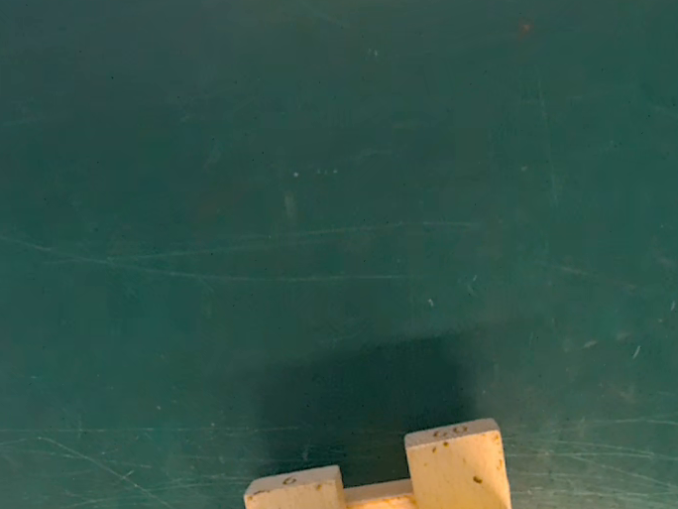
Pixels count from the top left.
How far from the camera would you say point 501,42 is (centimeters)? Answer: Roughly 19.5 cm.
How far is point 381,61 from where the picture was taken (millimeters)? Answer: Roughly 197 mm.
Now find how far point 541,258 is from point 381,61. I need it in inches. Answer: Roughly 2.6 in.
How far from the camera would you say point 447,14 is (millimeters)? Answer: Roughly 196 mm.
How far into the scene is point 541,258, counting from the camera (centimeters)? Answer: Roughly 19.2 cm.
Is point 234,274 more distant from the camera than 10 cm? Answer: Yes.
